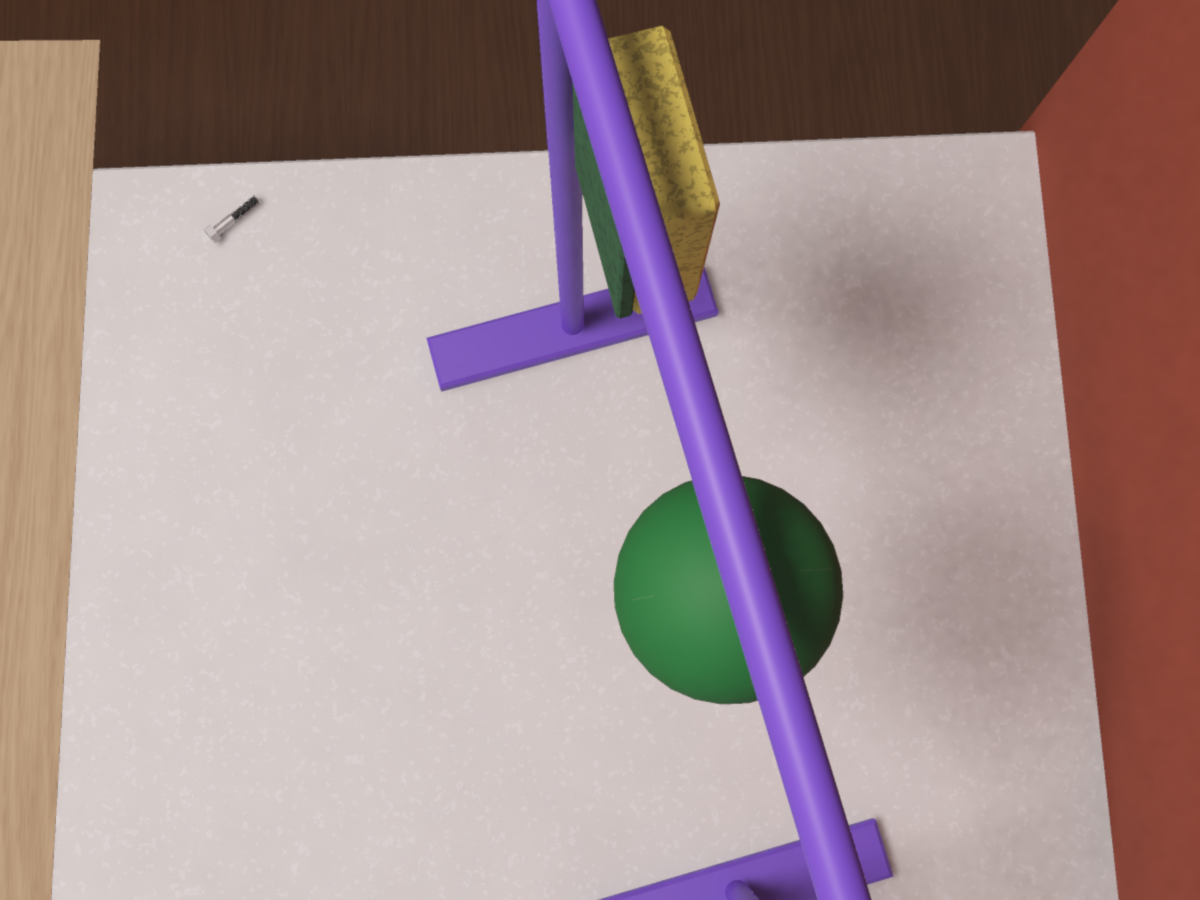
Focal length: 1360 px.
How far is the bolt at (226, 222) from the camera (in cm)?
75.8
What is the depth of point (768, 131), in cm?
147.4
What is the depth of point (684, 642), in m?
0.369
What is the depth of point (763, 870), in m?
0.701
